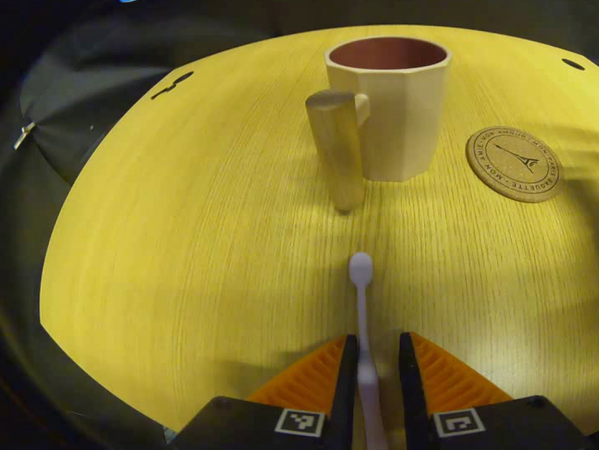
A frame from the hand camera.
Which lies at a shorter distance from the camera: the round cork coaster at 515,164 or pixel 276,406?
Pixel 276,406.
Which lies at a shorter distance from the camera: the tabletop at 180,256 or the cup at 389,109?
The cup.
Which lies at a shorter distance from the camera: the toothbrush at 364,340 or pixel 529,123?
The toothbrush at 364,340.
Which lies at a shorter distance from the camera: pixel 227,263 or pixel 456,280?
Pixel 456,280.
